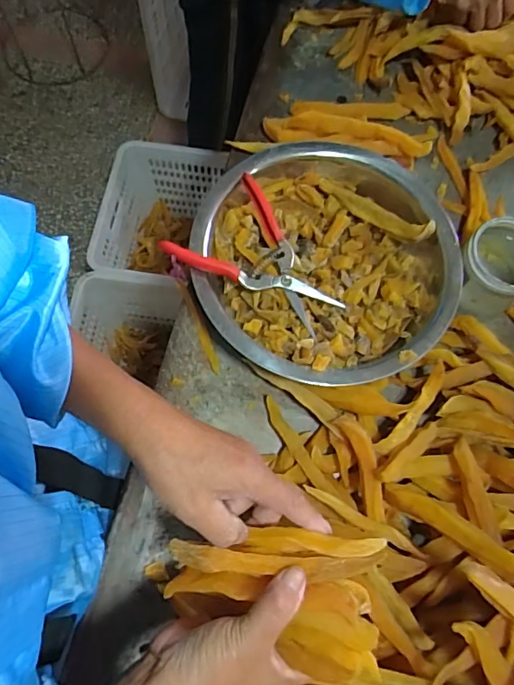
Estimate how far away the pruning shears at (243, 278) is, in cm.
49.3
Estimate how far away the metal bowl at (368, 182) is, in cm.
53.1
